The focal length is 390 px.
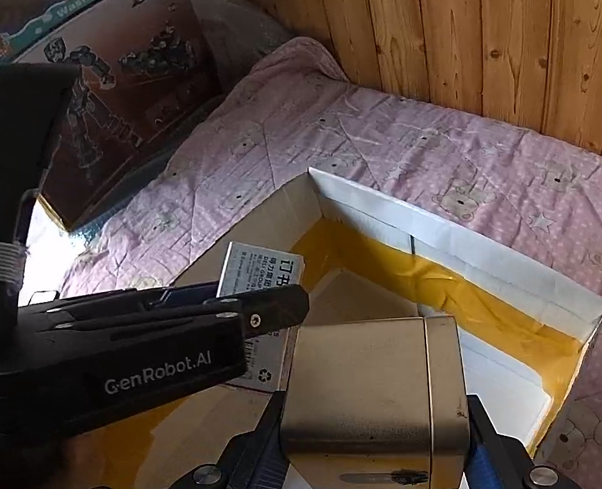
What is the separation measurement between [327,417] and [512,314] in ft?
0.541

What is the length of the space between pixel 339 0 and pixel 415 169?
1.088 feet

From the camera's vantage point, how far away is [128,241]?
514 mm

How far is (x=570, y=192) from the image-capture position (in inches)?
13.72

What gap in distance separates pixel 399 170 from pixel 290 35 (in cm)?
39.5

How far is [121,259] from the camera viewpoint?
498mm

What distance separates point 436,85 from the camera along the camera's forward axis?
0.523 metres

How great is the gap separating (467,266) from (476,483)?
0.157 m

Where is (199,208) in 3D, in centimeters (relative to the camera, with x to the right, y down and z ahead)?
(-14.0, -5.1, 51.5)

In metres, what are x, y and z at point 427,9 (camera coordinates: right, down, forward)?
(0.153, -0.333, 0.442)

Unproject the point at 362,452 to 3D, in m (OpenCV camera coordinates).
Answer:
(0.015, 0.054, 0.089)

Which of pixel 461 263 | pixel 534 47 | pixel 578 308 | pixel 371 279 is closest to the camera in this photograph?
pixel 578 308

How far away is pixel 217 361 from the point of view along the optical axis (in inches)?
4.14

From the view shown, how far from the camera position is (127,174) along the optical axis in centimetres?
67.8

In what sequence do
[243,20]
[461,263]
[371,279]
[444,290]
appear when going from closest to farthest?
[461,263], [444,290], [371,279], [243,20]

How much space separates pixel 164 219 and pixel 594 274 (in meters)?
0.522

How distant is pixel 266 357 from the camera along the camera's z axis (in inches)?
6.67

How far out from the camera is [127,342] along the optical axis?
88 millimetres

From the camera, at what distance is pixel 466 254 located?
20.6 centimetres

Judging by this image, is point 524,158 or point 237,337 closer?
point 237,337

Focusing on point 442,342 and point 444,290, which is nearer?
point 442,342

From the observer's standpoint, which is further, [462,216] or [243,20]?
[243,20]

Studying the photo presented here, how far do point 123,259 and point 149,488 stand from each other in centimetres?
31.5
